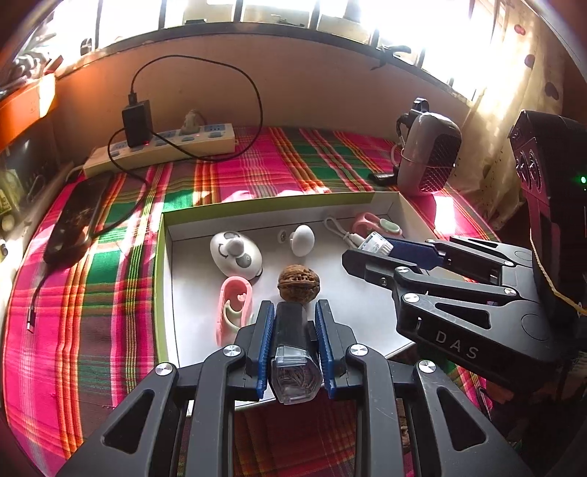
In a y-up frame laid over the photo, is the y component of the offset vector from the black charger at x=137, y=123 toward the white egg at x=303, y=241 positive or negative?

negative

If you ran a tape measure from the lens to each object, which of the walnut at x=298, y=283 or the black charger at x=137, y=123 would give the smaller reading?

the walnut

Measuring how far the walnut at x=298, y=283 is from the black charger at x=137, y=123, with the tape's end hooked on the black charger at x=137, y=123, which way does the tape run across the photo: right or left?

right

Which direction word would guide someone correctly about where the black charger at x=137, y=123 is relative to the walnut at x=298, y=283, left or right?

left

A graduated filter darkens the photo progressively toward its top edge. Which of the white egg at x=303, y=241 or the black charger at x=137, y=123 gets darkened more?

the black charger

